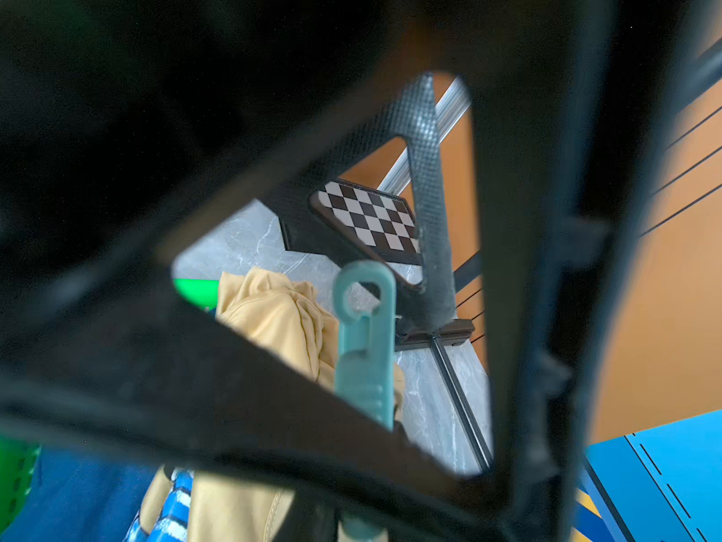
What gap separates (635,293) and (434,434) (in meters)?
0.337

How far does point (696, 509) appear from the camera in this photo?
376 mm

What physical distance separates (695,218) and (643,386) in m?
0.215

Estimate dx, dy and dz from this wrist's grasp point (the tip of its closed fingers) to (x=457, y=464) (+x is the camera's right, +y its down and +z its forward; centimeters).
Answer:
(13.2, 20.0, 32.6)

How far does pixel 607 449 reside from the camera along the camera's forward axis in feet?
1.457

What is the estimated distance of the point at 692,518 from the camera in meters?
0.378

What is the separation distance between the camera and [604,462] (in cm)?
44.5

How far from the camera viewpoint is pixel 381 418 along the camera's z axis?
0.069 meters

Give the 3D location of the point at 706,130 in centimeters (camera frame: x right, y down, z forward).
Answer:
(43.4, -16.4, 37.2)

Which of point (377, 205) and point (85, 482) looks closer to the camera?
point (85, 482)

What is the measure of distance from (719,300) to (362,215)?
496mm

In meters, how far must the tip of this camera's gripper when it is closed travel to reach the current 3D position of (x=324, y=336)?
0.182

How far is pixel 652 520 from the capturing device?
1.326 ft

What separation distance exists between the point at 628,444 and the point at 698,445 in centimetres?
7.1

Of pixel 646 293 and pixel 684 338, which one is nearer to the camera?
pixel 684 338

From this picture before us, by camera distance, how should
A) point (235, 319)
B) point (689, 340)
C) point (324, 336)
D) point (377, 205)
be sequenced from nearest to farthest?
1. point (235, 319)
2. point (324, 336)
3. point (689, 340)
4. point (377, 205)

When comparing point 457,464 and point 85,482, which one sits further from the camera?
point 457,464

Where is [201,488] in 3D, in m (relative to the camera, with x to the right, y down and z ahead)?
(-0.084, 0.106, 0.163)

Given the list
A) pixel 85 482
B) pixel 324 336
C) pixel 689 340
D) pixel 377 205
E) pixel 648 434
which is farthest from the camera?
pixel 377 205

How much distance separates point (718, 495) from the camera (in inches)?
14.27

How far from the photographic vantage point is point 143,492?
171 millimetres

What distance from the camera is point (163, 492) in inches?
6.47

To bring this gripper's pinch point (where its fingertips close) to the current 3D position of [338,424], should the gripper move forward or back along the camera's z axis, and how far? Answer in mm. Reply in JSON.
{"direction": "back", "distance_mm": 58}

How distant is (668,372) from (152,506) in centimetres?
56.2

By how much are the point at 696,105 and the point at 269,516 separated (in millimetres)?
616

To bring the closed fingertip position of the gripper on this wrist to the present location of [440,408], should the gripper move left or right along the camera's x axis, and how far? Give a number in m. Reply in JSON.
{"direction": "right", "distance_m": 0.119}

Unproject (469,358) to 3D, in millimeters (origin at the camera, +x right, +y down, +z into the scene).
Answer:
(204, 152, 570)
